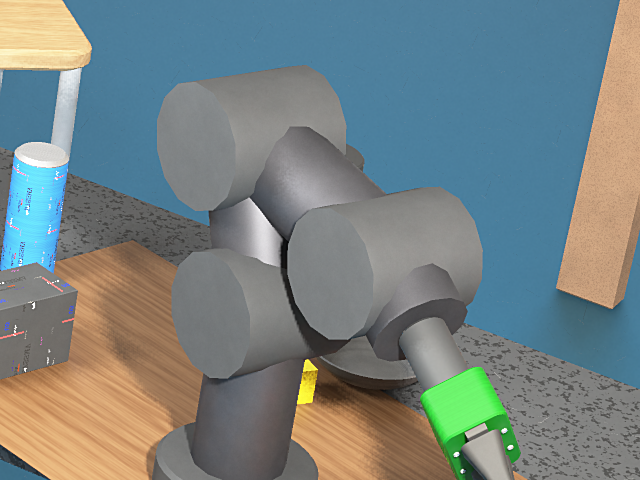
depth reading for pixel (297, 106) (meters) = 2.31
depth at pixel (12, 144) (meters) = 4.55
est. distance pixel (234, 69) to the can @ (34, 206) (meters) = 2.32
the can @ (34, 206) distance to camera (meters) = 2.69
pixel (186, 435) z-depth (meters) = 2.45
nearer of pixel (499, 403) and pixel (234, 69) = pixel (499, 403)
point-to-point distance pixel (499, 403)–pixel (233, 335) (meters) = 0.26
